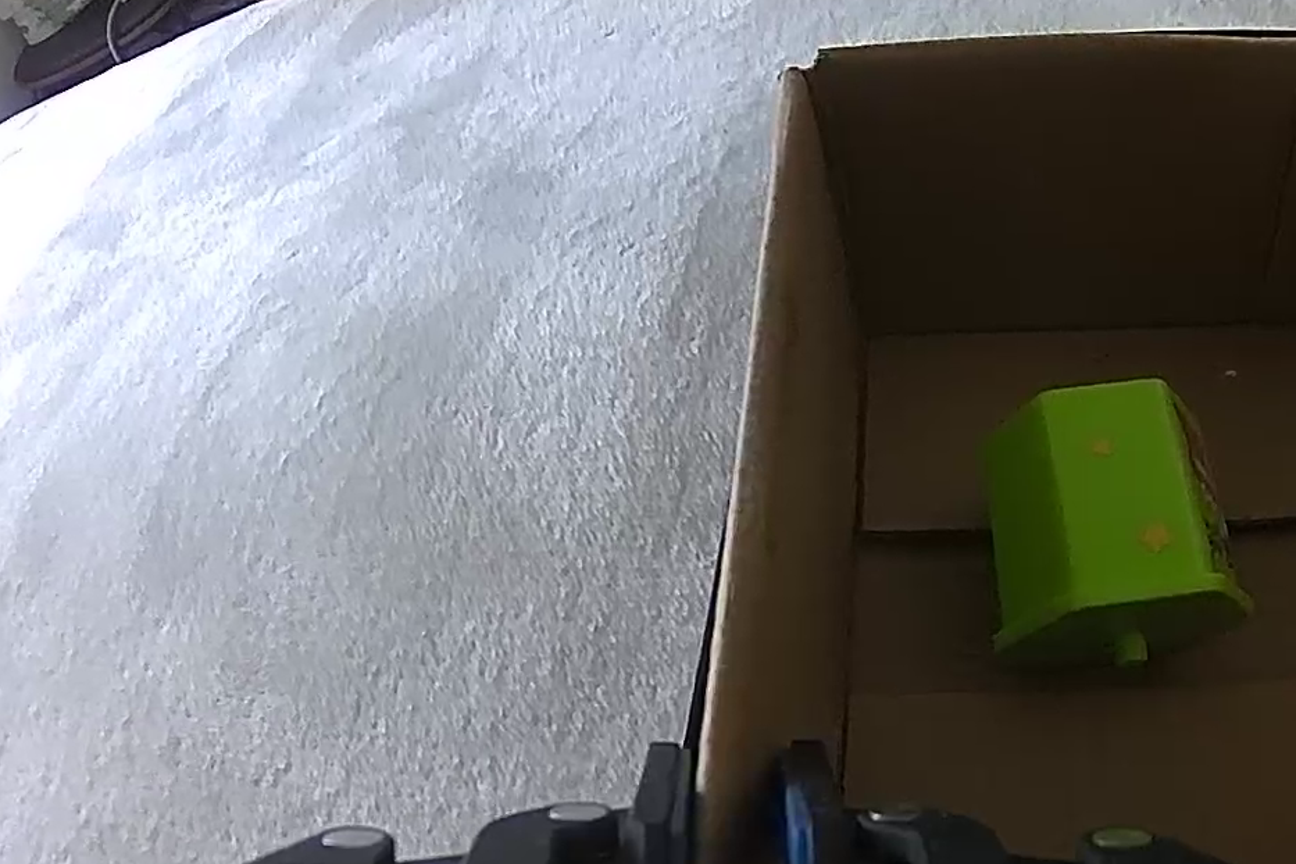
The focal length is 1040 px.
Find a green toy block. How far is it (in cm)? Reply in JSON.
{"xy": [1109, 529], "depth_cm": 17.6}
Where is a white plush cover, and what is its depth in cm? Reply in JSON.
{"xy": [245, 461], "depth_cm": 34.5}
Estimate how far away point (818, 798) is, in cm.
11.4
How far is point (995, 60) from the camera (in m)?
0.197
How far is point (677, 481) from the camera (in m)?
0.278
